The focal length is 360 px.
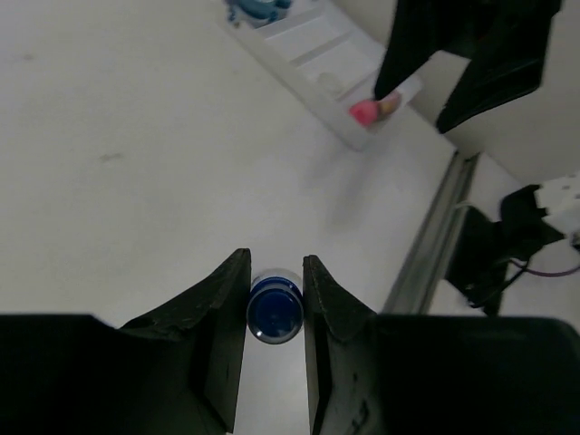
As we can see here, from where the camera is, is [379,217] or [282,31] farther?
[282,31]

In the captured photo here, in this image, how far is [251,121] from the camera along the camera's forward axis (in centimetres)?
54.2

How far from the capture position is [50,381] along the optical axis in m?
0.030

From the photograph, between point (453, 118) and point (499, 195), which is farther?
point (499, 195)

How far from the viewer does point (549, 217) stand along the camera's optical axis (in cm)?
47.2

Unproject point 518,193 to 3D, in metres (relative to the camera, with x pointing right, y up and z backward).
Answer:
(0.343, 0.041, -0.529)

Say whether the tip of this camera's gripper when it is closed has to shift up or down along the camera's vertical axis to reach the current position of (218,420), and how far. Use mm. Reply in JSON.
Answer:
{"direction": "down", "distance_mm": 31}

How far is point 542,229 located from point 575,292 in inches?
13.08

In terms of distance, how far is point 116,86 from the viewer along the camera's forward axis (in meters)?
0.468

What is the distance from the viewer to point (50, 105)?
1.365 ft

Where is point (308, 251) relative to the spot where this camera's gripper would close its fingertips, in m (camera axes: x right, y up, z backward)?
(0.031, -0.024, -0.326)

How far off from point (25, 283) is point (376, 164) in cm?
51.8

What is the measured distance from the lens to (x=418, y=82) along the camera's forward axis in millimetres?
738

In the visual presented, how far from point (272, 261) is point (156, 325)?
0.376 metres

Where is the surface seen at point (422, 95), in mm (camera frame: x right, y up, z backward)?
(292, 276, -780)

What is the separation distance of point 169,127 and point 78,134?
10.8 cm

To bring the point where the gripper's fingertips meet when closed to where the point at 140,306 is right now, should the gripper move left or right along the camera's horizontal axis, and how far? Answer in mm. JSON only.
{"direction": "left", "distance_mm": 144}

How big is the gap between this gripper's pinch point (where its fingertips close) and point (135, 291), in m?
0.266

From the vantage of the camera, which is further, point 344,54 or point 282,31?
point 344,54

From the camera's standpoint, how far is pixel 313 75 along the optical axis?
0.663 metres

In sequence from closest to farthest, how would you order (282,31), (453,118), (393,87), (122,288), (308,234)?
(453,118), (393,87), (122,288), (308,234), (282,31)

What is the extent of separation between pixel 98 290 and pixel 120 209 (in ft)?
0.306

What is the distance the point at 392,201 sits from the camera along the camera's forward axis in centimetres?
59.6

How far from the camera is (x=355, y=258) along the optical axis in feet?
1.653

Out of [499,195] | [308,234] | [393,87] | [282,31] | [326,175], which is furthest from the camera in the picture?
[499,195]

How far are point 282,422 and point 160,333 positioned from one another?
1.157 feet

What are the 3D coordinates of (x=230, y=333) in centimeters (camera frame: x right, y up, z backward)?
(-1.6, -3.1, -9.8)
